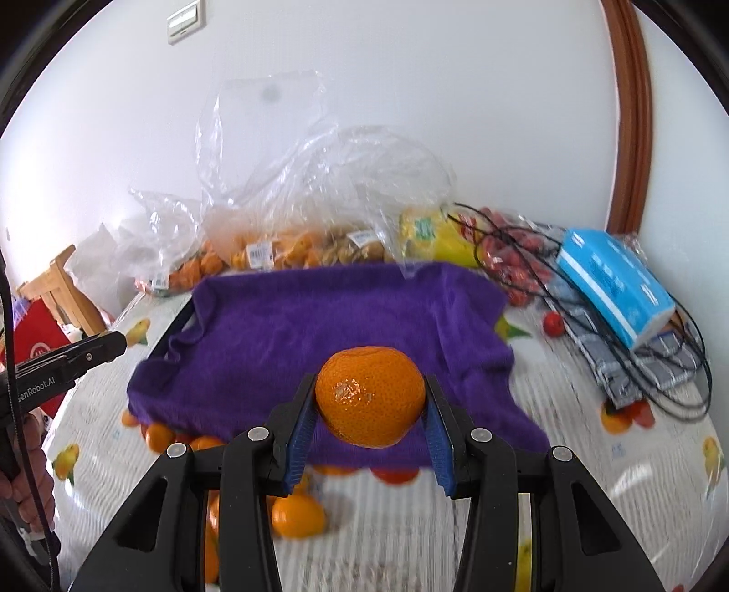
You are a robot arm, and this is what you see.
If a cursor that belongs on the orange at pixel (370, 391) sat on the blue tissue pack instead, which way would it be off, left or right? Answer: right
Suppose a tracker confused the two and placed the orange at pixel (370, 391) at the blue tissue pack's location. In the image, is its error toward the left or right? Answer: right
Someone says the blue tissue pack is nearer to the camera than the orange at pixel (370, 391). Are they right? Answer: no
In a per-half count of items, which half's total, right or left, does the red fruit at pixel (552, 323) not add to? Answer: left
